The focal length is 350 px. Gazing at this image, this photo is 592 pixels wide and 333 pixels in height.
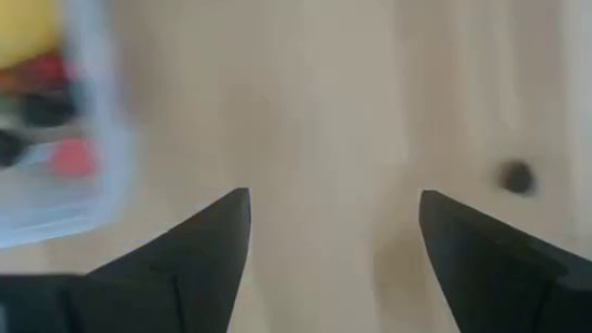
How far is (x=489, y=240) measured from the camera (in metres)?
0.07

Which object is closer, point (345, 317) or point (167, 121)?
point (167, 121)

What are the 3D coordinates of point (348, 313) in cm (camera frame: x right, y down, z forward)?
(4.0, 11.2, 26.8)

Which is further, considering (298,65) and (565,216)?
(565,216)

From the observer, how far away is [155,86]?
22.7 centimetres

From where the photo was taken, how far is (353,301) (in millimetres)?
267

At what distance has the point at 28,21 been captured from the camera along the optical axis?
0.603 ft

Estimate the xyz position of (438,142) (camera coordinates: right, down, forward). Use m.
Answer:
(0.104, -0.017, 0.251)

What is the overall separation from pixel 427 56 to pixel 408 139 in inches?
2.33

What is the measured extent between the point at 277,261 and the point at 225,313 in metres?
0.17

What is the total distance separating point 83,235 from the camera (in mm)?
242

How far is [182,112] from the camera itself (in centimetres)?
23.1

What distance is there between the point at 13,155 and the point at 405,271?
277 mm

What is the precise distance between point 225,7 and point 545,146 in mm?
254

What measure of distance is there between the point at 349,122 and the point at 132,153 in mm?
148

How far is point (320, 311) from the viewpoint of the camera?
265 millimetres

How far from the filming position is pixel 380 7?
230mm

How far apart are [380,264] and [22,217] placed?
0.25m

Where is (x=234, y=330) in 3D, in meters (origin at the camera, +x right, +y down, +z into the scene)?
(-0.045, 0.120, 0.260)

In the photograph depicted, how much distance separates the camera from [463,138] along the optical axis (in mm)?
253
